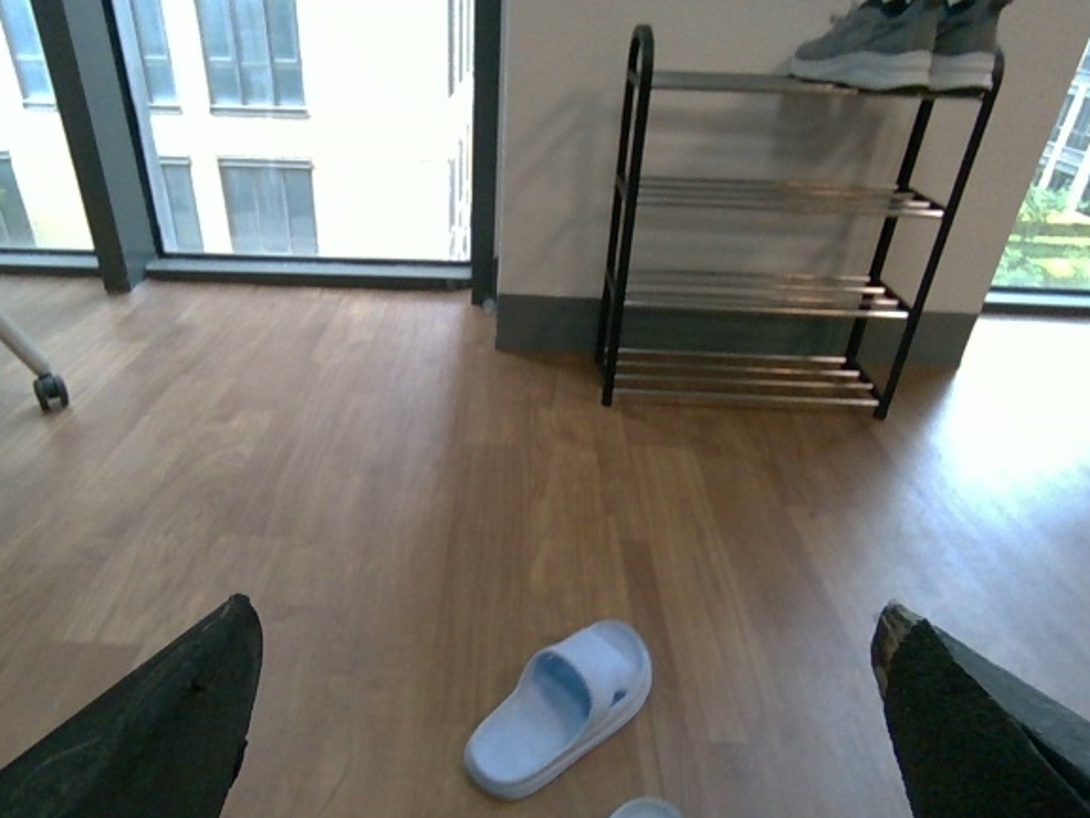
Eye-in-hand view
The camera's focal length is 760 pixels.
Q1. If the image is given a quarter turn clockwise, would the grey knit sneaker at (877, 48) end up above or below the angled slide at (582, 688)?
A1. below

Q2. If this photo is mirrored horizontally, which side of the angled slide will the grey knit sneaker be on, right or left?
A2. left

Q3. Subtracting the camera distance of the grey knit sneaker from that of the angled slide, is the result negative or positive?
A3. negative

